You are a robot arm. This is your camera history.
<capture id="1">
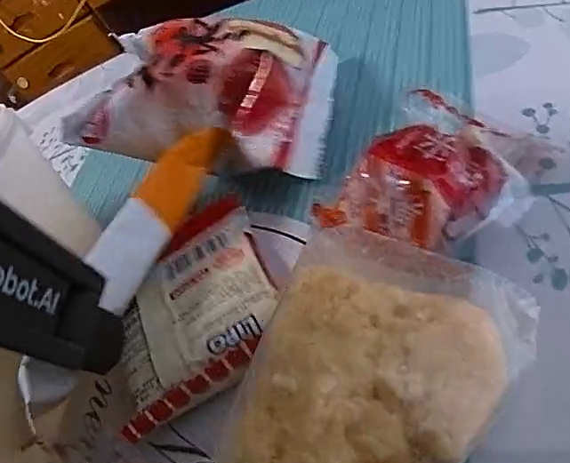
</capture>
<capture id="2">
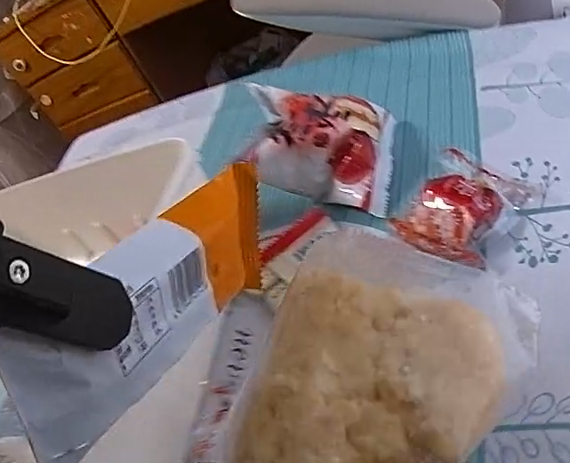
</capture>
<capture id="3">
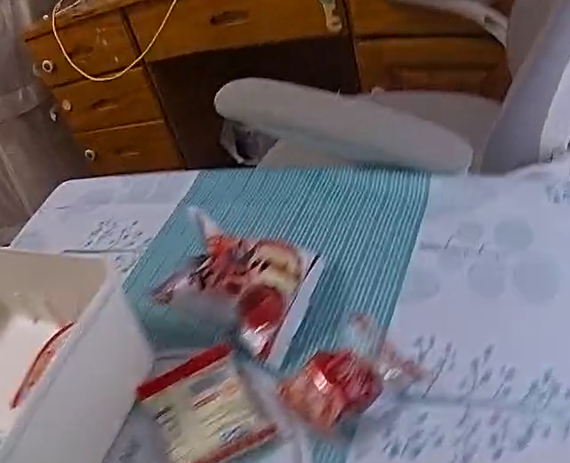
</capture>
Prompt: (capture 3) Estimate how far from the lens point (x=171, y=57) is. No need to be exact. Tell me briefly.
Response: 47in from the camera.

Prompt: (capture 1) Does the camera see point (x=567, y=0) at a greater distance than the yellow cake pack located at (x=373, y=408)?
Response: yes

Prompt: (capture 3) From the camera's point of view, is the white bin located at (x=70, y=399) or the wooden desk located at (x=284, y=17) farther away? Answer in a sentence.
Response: It would be the wooden desk.

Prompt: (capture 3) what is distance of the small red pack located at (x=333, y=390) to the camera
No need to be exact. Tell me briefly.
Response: Roughly 11in.

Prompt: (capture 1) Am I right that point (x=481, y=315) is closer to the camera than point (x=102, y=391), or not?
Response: yes

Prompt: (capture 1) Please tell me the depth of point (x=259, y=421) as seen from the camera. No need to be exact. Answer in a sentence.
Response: I'd say 4in.

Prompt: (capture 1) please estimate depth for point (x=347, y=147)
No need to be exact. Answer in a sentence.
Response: Point (x=347, y=147) sits about 9in away.

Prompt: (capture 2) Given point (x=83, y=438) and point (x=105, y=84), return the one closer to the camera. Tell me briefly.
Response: Point (x=83, y=438), by the look of it.

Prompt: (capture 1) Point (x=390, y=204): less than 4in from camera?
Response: no

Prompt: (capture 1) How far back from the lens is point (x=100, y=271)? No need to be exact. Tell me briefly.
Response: Around 7in.

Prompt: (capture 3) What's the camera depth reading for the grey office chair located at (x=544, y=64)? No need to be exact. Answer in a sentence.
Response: The grey office chair located at (x=544, y=64) sits about 17in away.

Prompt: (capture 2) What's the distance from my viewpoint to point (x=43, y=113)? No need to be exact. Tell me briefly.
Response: About 56in from the camera.

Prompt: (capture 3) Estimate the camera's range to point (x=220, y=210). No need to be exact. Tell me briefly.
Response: Roughly 20in.

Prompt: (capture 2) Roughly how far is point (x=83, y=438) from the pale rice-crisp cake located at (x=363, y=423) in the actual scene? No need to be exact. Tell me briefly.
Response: Close to 3in.

